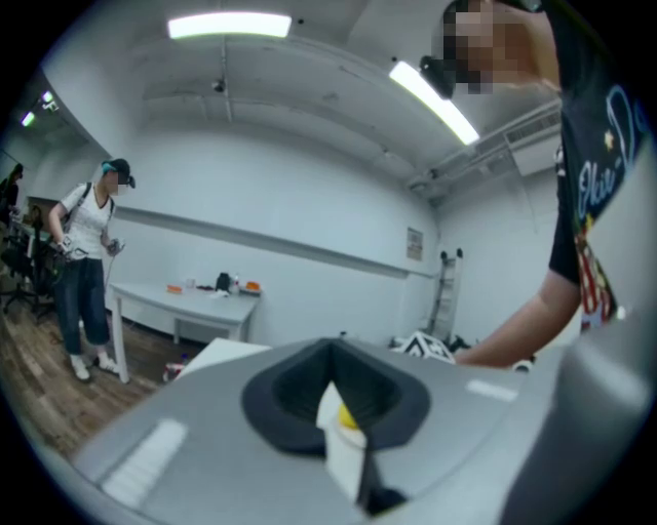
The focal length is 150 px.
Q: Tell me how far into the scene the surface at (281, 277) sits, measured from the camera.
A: 1.85 m
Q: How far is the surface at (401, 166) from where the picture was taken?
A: 2.31 m
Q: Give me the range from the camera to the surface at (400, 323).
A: 2.43 m
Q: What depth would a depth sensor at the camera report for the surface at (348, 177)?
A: 2.20 m
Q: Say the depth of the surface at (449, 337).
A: 2.04 m
